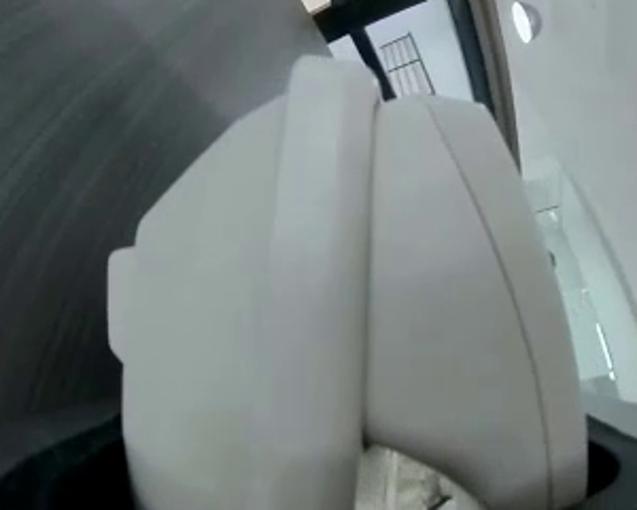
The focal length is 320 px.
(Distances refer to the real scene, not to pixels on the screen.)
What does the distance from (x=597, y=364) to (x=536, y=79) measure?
4.44 m

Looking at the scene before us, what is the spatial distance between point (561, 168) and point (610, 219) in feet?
3.21

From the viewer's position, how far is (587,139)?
308.5cm

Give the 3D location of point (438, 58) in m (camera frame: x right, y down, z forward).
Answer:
(2.257, -3.759, 5.244)

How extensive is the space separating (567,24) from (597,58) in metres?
0.74

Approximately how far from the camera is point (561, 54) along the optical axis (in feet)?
12.06

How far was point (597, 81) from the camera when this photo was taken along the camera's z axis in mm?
3147

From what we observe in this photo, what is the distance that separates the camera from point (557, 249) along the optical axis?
429.5 cm

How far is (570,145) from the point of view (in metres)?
3.25

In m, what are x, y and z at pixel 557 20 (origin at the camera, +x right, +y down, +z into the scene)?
(3.606, -3.575, 3.414)

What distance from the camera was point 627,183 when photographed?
2593mm

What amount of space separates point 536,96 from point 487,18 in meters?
5.00

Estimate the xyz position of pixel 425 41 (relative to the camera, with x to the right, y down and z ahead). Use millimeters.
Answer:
(2147, -4370, 5547)

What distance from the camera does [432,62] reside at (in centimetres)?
527.8

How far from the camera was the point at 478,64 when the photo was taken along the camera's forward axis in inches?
19.53

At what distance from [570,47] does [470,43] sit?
210.62 inches

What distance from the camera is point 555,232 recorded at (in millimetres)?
4371
